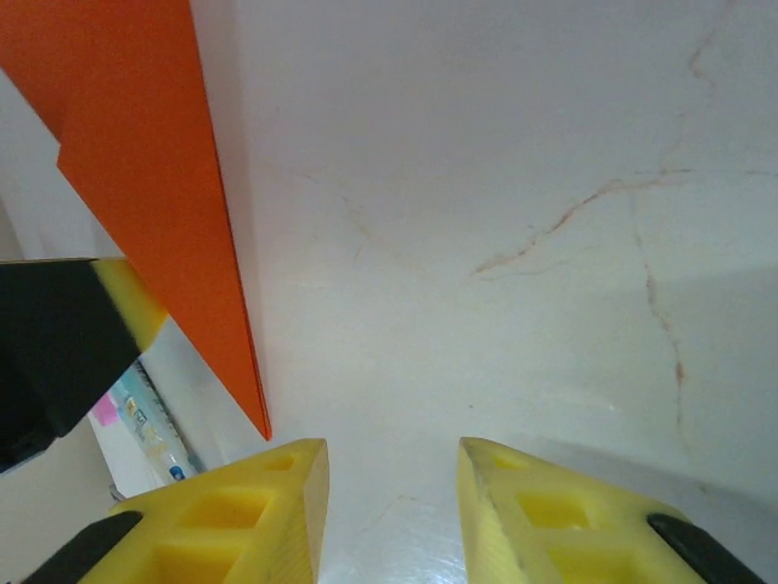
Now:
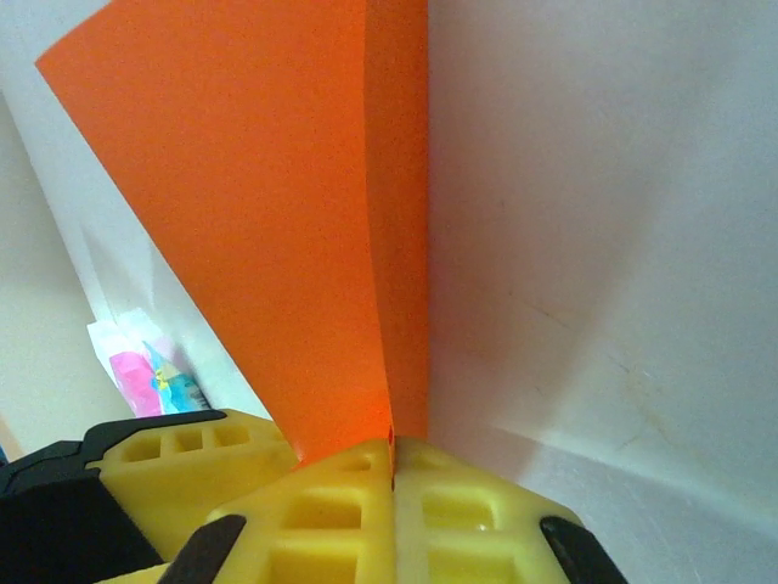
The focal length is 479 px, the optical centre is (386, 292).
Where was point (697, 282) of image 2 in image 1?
[354, 124]
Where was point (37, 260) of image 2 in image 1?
out of view
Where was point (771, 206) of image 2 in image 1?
[366, 67]
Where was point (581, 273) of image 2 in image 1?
[313, 139]
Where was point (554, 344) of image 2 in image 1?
[313, 196]
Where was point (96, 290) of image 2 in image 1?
hidden
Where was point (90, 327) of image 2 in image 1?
hidden
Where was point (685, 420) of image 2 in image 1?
[371, 219]
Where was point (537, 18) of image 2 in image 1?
out of view
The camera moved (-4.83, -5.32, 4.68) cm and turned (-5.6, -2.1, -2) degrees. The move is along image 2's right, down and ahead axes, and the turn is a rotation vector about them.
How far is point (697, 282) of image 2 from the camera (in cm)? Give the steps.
Match in image 1: (354, 124)
Lens distortion: small
Without the rotation = (354, 124) rotated by (5.6, 2.1, 2) degrees = (378, 69)
Parallax in x = 378 - 697 = -319 px
Pixels from centre = 378 - 386 = -8 px
Depth = (focal length · move right - pixels from centre · move ahead) / parallax = (479 · (-4.83) - (-8) · 4.68) / (-319) = (-2313.57 - (-37.44)) / (-319) = -2276.13 / (-319) = 7.1 cm
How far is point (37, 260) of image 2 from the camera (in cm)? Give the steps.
Match in image 1: out of view, so can't triangulate
Depth ≈ 53.1 cm
